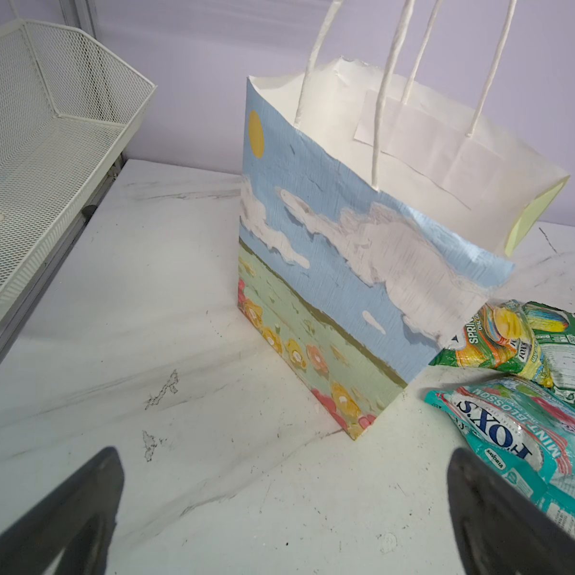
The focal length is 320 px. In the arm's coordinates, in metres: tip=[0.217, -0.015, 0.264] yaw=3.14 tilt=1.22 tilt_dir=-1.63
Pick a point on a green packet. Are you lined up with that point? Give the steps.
Green packet: at (495, 342)
Where the gripper would land, going straight down: (242, 558)
Gap right in the image ~ 0.303 m
Gap up in the image ~ 0.198 m
Image right, in the arm's axes = (cos(yaw), sin(yaw)) = (cos(3.14), sin(3.14)) = (-1.000, 0.002)
Image up, in the arm's axes = (-sin(yaw), cos(yaw)) = (-0.002, -1.000)
Move = gap right * image right + gap up * image up = 0.303 * (-1.000, 0.002) + 0.198 * (-0.002, -1.000) = (-0.303, -0.197) m
New position = tip + move = (0.217, -0.015) + (-0.303, -0.197) = (-0.086, -0.212) m
Distance to move = sqrt((-0.303)**2 + (-0.197)**2) = 0.361 m
Lined up (within 0.02 m)? 0.361 >= 0.02, so no
